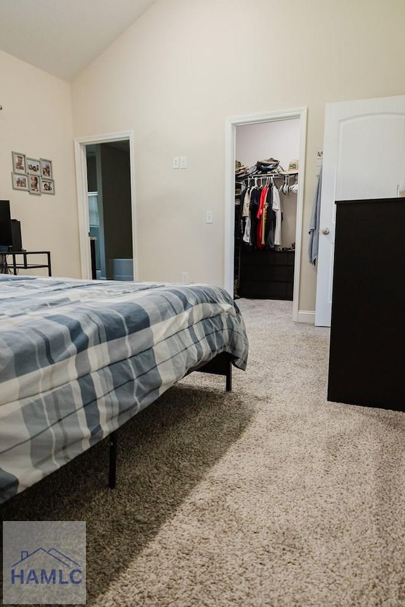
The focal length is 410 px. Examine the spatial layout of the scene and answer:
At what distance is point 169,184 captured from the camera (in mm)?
4262

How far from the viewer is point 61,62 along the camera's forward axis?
167 inches

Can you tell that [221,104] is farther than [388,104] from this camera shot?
Yes

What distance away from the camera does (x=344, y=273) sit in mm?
1842

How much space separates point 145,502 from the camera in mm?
1161

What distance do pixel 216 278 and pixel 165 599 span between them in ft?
11.4

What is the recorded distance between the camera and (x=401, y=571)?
93 cm

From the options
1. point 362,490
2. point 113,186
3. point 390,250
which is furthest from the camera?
point 113,186

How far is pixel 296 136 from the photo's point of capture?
18.9ft

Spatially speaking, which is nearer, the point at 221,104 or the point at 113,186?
the point at 221,104

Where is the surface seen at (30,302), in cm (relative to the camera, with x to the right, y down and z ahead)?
(-55, 0, 129)

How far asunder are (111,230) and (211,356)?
19.8 feet

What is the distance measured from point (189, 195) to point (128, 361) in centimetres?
329

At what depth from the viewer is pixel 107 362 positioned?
107 centimetres

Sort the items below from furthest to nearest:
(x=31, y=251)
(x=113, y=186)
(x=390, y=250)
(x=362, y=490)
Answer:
(x=113, y=186) > (x=31, y=251) > (x=390, y=250) > (x=362, y=490)

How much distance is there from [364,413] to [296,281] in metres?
2.21

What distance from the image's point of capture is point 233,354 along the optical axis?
72.8 inches

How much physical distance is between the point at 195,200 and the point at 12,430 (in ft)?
11.9

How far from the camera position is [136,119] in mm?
4309

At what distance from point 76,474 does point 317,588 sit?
77 centimetres

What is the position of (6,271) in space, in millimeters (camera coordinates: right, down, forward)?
(-1929, -315, 3998)

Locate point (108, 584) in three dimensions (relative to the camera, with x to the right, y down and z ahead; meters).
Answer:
(-0.20, 0.61, 0.88)

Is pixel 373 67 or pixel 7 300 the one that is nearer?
pixel 7 300
